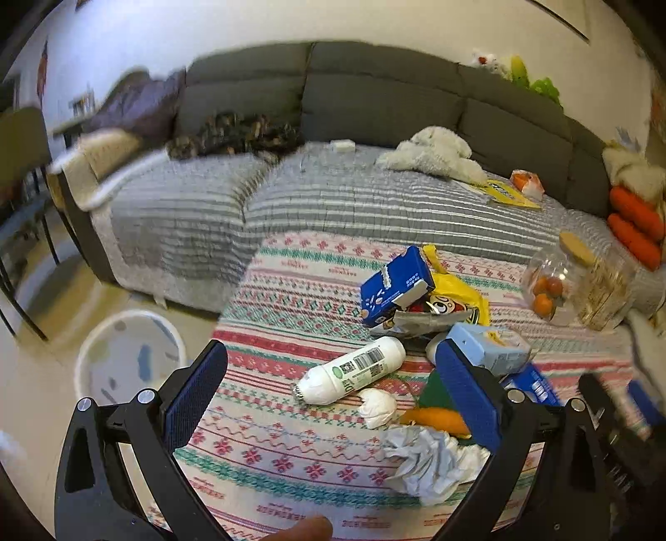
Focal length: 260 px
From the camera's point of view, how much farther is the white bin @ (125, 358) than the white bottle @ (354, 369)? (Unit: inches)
3.0 in
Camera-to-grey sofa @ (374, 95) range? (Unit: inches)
28.2 in
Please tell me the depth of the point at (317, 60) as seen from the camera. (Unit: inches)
27.6 in
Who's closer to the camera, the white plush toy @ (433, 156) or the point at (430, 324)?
the point at (430, 324)
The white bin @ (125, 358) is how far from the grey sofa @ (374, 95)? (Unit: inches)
38.5 in
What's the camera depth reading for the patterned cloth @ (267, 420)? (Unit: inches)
8.0 in
